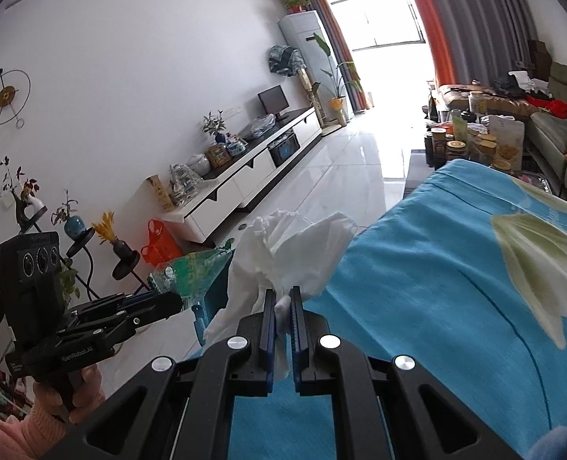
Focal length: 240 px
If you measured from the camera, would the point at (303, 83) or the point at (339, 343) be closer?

the point at (339, 343)

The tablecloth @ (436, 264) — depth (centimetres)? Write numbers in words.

nineteen centimetres

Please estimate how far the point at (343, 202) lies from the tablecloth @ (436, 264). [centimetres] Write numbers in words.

one hundred forty-eight centimetres

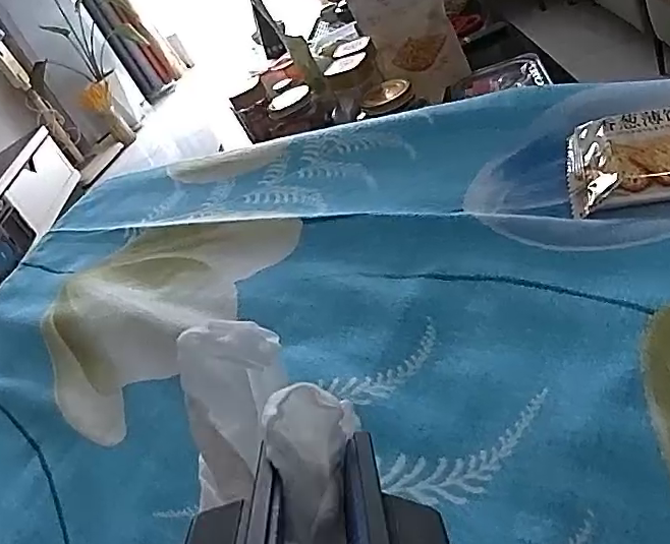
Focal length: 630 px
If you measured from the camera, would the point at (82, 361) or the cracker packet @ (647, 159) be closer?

the cracker packet @ (647, 159)

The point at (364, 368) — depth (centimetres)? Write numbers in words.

twenty centimetres

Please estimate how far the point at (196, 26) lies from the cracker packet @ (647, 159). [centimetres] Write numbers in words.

three hundred ninety-five centimetres

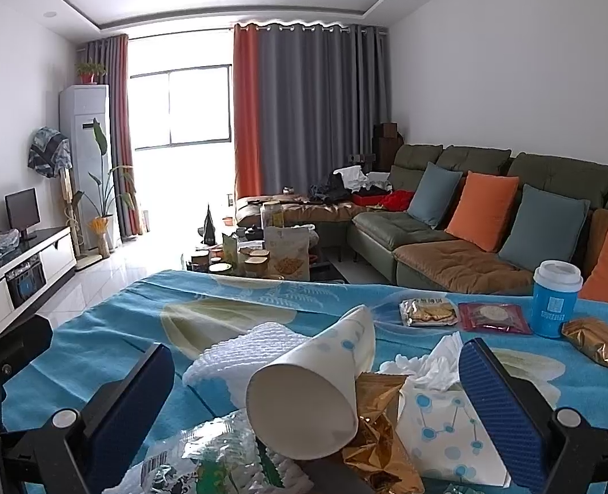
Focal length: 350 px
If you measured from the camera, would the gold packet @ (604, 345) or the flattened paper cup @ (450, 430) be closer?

the flattened paper cup

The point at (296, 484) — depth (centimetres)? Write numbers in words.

fourteen centimetres

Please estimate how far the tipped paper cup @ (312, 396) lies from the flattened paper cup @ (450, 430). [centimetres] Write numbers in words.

nine centimetres

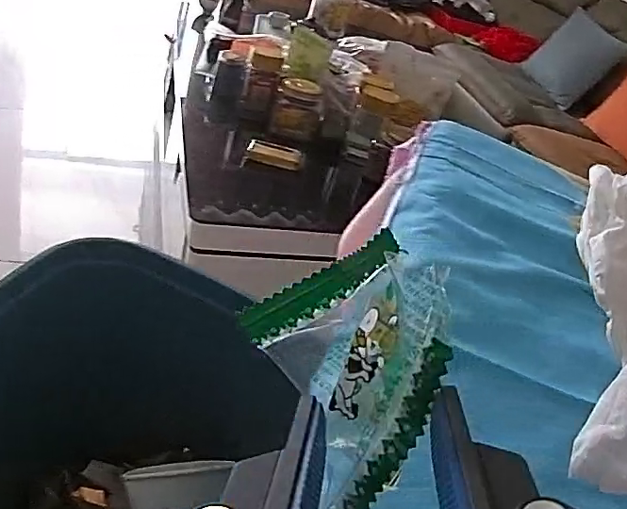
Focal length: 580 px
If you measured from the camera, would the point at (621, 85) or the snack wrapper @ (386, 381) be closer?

the snack wrapper @ (386, 381)

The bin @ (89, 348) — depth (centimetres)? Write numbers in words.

thirty-three centimetres

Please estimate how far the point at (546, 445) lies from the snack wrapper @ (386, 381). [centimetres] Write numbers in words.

thirteen centimetres

